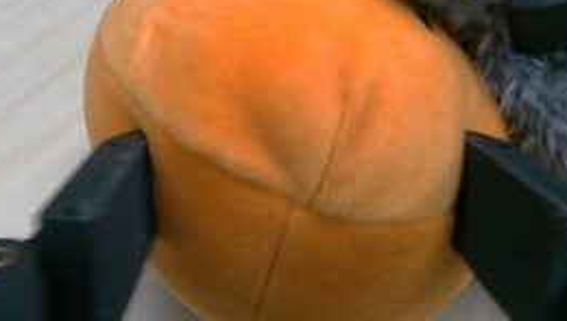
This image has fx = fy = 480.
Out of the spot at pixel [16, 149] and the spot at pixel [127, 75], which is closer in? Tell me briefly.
Going with the spot at pixel [127, 75].
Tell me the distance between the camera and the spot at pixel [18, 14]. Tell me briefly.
Its depth is about 25.3 centimetres.
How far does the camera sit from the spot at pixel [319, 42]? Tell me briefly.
Somewhere near 8.0 centimetres.
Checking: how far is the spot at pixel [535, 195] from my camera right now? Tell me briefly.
I'd say 7.0 centimetres.
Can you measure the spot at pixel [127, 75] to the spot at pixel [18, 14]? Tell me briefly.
Around 21.6 centimetres.
